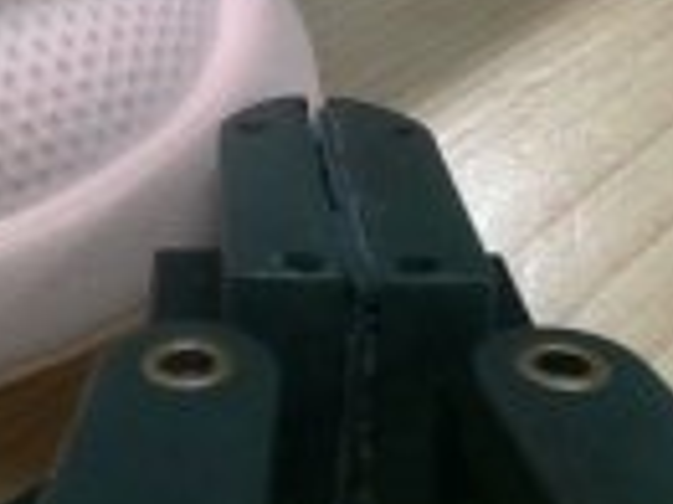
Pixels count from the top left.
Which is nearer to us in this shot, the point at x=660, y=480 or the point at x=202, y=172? the point at x=660, y=480
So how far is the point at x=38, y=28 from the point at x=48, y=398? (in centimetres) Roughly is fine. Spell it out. four centimetres
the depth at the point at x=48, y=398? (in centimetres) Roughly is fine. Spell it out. twelve centimetres
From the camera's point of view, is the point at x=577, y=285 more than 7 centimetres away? yes
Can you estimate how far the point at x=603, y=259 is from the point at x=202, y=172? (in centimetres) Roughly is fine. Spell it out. seven centimetres
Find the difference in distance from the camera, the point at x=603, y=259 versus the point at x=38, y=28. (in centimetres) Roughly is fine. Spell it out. six centimetres
